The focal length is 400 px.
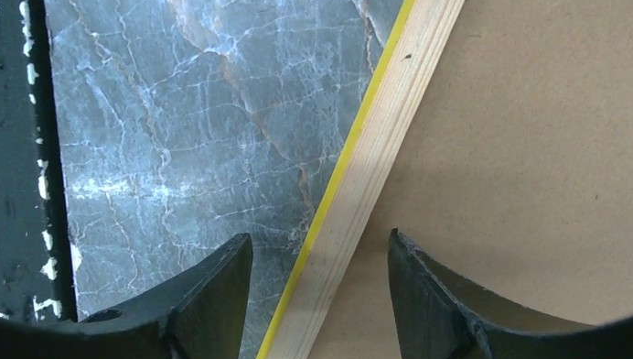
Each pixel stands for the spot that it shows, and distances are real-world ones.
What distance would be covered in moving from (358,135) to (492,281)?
82 millimetres

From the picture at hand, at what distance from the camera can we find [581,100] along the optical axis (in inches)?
5.76

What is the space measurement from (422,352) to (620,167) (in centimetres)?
11.8

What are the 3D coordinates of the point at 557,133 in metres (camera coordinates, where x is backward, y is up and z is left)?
(-0.148, 0.017, -0.091)

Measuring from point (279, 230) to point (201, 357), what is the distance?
0.252 feet

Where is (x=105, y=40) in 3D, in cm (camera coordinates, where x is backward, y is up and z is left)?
(-14.4, 4.9, 7.5)

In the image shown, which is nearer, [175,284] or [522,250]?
[175,284]

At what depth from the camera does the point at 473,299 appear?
0.082m

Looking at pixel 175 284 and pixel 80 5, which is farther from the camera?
pixel 80 5

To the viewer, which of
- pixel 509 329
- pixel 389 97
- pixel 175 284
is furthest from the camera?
pixel 389 97

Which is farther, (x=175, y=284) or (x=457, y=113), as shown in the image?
(x=457, y=113)

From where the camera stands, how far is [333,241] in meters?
0.148

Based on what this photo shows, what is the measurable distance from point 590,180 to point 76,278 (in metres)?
0.209

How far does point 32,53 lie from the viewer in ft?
0.470

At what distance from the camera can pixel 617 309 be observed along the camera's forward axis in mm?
163

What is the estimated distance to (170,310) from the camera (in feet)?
0.251

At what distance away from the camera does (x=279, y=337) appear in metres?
0.152

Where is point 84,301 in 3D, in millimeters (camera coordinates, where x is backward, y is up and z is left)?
(-161, -50, 95)

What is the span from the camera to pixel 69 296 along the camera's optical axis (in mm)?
160

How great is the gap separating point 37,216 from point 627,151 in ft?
0.755

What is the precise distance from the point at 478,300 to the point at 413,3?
0.324 feet

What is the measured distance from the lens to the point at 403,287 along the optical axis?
11.7 centimetres

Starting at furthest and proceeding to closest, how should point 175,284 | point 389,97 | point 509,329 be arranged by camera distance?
point 389,97
point 175,284
point 509,329
